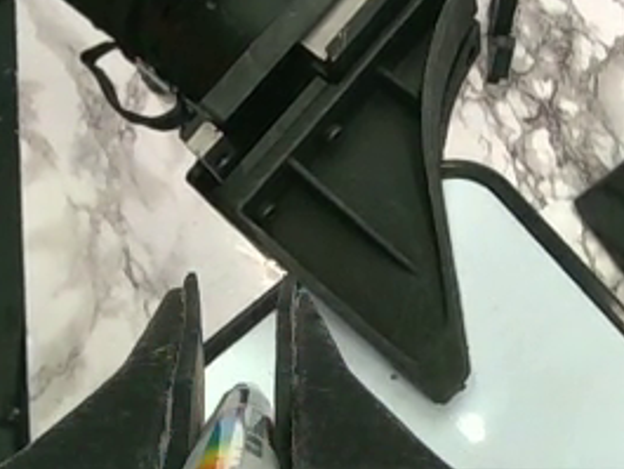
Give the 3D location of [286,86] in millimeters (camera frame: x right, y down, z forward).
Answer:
(-8, -43, 267)

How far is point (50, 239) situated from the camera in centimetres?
61.0

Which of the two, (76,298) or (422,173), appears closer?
(422,173)

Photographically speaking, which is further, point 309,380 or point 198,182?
point 198,182

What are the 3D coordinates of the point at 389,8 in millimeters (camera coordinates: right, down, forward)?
(22, -65, 263)

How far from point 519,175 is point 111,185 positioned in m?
0.287

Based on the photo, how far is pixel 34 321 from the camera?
1.919ft

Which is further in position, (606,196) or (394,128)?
(606,196)

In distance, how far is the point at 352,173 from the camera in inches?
10.50

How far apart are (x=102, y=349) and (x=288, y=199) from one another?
1.136 feet

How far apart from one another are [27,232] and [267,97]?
15.37 inches

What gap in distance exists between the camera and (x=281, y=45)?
0.857ft

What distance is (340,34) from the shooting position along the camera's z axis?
0.260 meters

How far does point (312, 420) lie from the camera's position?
9.1 centimetres

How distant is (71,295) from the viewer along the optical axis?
1.948 ft

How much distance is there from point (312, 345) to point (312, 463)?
0.117 feet

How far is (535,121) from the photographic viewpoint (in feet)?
2.241

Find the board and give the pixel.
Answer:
(587,375)
